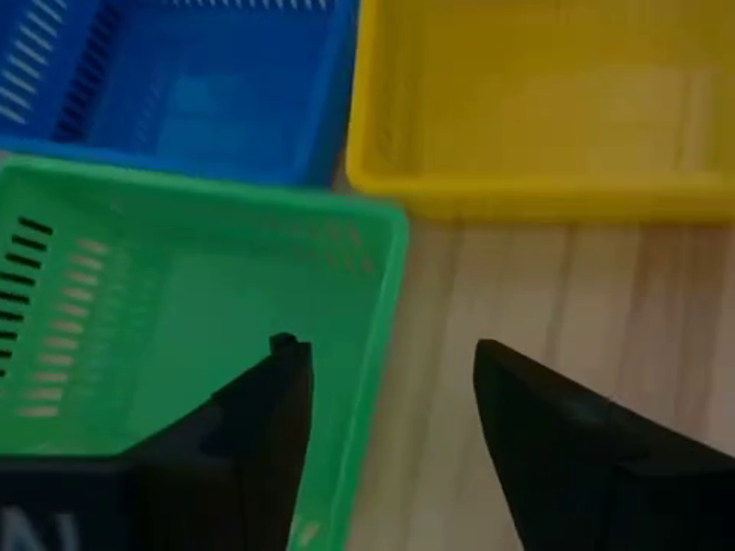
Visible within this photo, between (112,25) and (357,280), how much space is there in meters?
0.184

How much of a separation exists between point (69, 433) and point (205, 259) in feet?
0.300

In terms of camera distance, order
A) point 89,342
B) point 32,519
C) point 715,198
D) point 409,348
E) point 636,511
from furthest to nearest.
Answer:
point 89,342, point 409,348, point 715,198, point 636,511, point 32,519

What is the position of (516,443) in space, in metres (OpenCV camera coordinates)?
(0.026, 0.029, 0.087)

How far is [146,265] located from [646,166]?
7.98 inches

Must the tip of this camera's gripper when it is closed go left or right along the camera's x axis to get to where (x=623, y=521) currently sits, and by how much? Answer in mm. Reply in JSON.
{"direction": "right", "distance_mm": 23}

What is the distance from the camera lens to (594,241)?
17.6 cm

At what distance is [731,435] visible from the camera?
155 millimetres

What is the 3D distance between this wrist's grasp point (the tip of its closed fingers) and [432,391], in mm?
71

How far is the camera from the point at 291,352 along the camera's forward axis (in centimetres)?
9.6

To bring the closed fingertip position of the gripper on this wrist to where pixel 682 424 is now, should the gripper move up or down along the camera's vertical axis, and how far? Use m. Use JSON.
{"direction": "down", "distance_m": 0.028}

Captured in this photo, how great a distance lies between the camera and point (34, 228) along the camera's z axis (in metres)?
0.193

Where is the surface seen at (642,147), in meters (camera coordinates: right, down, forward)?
(0.099, -0.046, 0.179)

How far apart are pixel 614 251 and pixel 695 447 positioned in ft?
0.404

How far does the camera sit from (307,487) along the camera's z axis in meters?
0.177

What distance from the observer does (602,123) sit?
18.4 cm

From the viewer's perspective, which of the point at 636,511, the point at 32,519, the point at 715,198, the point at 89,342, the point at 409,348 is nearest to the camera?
the point at 32,519

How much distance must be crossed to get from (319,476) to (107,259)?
13.2 centimetres

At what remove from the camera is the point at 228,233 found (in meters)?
0.185

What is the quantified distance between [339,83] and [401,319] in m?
0.085

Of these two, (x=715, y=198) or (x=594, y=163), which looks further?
(x=594, y=163)

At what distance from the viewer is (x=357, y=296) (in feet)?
0.620

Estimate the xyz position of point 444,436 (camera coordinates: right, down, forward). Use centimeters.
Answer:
(2.7, 5.6, 17.2)

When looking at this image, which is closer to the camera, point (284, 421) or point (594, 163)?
point (284, 421)

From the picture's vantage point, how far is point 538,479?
79 millimetres

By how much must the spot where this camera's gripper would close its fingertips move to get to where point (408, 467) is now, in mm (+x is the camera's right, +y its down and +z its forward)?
(6, 47, 63)
